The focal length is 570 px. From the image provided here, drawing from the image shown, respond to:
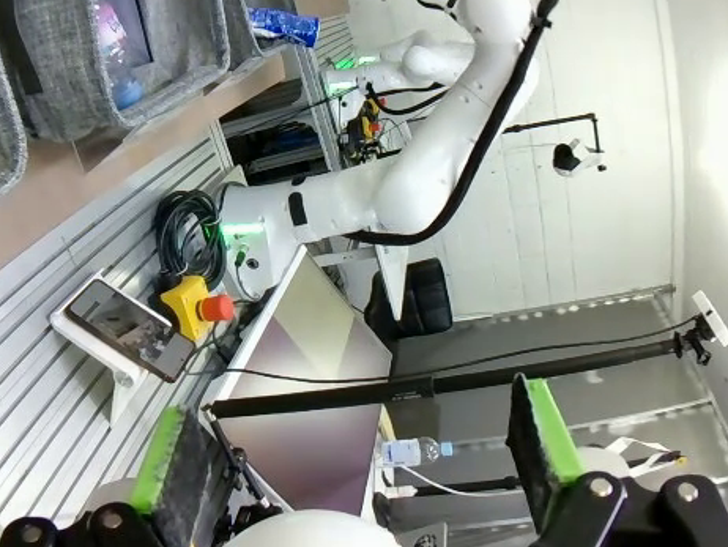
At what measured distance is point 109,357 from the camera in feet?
1.867

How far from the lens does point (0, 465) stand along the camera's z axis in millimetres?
448

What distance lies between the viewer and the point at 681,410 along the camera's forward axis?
3021 mm

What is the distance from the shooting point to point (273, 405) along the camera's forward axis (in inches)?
25.77

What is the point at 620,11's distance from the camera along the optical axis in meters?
2.991

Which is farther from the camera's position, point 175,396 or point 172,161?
point 172,161

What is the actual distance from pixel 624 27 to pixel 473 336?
2427 mm

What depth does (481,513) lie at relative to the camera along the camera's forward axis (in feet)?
9.951

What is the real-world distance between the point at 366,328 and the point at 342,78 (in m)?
1.094

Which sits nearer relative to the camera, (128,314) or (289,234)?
(128,314)

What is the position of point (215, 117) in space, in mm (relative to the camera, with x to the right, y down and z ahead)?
(-205, -216, 750)

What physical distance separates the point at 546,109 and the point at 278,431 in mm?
3121

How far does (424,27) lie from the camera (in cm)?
322.5

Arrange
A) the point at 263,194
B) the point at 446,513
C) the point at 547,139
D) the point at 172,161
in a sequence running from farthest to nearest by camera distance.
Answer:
1. the point at 547,139
2. the point at 446,513
3. the point at 263,194
4. the point at 172,161

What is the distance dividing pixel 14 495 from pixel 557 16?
3510mm

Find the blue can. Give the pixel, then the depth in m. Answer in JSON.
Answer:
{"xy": [284, 24], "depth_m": 0.810}

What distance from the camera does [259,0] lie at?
0.888 meters

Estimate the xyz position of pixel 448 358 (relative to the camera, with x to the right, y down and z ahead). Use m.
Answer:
(0.610, 0.612, 4.046)
